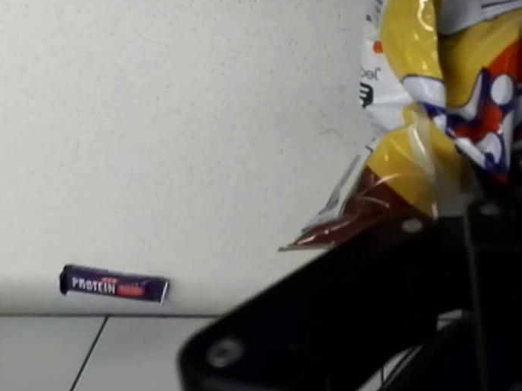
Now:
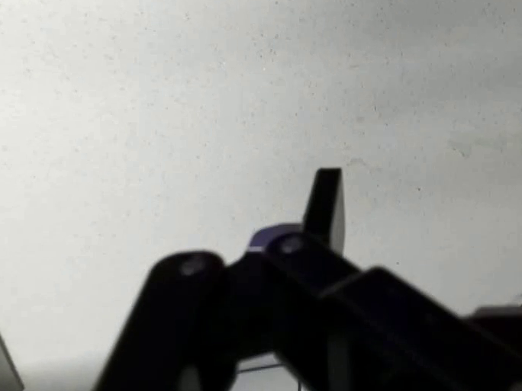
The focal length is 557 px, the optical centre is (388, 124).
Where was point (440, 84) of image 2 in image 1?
hidden
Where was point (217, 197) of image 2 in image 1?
[176, 144]
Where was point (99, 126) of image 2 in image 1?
[52, 48]
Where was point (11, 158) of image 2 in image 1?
out of view
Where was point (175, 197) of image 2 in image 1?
[131, 136]
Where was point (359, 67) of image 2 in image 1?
[349, 31]
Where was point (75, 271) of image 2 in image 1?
[19, 194]
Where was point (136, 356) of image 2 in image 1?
on the gripper
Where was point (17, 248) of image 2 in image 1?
out of view
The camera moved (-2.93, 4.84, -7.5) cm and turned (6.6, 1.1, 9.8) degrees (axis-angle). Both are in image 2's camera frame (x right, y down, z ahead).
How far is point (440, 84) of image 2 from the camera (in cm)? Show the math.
Match in image 1: hidden, so can't triangulate
Depth ≈ 70.5 cm
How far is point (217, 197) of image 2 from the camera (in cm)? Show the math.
Match in image 1: (176, 144)
Lens distortion: small
Corrected for the turn = (176, 144) rotated by (-6.6, -1.1, -9.8) degrees = (173, 247)
Shift in y = 247 - 197 = 50 px
Pixels from centre = 247 - 124 = 123 px
Depth = (focal length × move down - pixels from centre × move ahead) / shift = (557 × 4.84 - 123 × (-7.5)) / 50 = (2695.88 - (-922.5)) / 50 = 3618.38 / 50 = 72.4 cm
